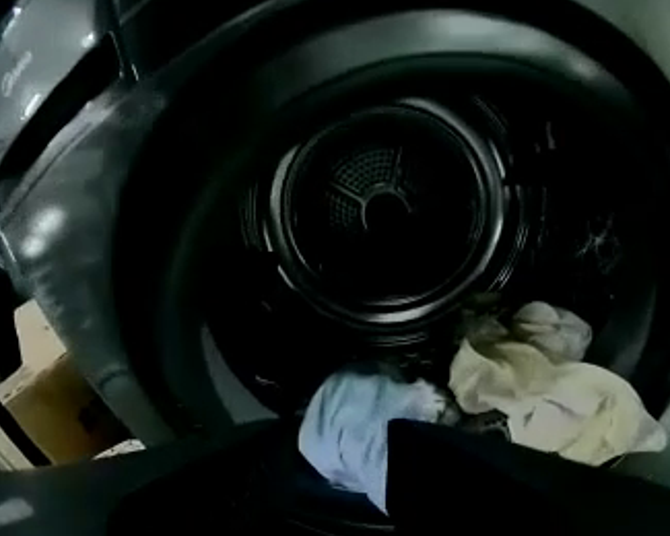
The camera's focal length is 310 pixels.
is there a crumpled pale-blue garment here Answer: yes
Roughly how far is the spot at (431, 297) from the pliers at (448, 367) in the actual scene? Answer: No pliers in view, so I can't say.
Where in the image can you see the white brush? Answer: I can't spot any white brush.
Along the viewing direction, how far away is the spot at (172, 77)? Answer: Its depth is about 13.3 centimeters.
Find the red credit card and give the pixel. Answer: This photo doesn't show any red credit card.
